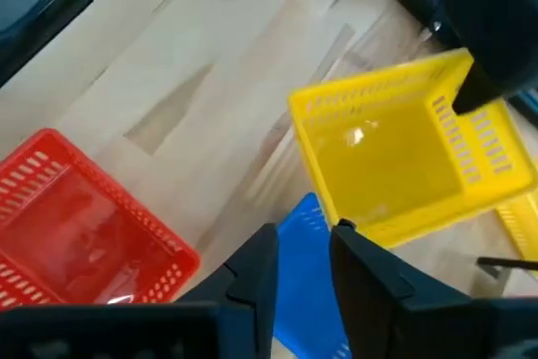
Prompt: Check whether the blue basket at (307, 328) lies right of the TCP.
Response: Yes.

Prompt: where's the top red basket at (60, 242) from the tool tip, lateral vertical and depth
Response: Left 0.190m, down 0.087m, forward 0.136m.

Prompt: Along the approach vector, what's the offset from the TCP to the blue basket at (307, 328)?
Response: 0.153m.

